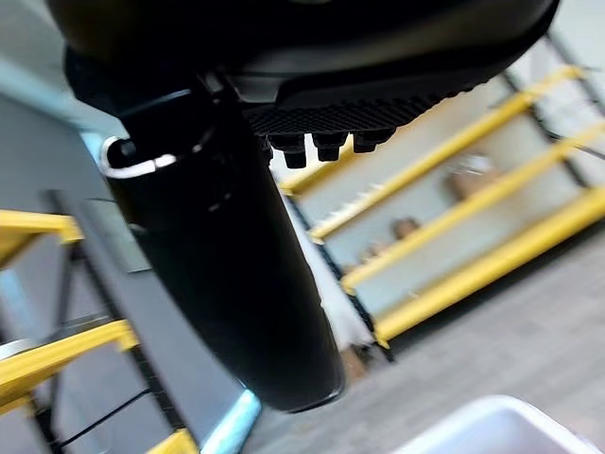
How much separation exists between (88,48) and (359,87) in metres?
0.044

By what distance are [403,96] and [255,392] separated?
82 mm

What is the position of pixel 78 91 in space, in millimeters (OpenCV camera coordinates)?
(-36, -24, 47)

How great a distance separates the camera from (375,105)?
2.38 inches

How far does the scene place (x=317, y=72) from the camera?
0.051m

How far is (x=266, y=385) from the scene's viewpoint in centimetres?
7.5

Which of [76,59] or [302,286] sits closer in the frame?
[76,59]

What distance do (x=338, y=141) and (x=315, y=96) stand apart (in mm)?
58

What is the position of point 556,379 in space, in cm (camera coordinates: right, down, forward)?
(83.3, 47.0, 92.1)

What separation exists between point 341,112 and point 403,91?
13mm

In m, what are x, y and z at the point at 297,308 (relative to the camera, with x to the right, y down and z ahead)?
(-0.001, 0.016, 0.064)

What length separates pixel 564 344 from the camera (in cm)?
102.0

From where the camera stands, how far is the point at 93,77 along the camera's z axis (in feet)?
0.146

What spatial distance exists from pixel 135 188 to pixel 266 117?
3.1 centimetres

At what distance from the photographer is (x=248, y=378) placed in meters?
0.073

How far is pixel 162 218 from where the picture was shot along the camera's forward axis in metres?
0.051

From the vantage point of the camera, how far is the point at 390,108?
6.2 cm

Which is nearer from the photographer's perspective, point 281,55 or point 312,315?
point 281,55

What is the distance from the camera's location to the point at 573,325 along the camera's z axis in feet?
3.510

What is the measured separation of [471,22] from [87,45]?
0.058 metres
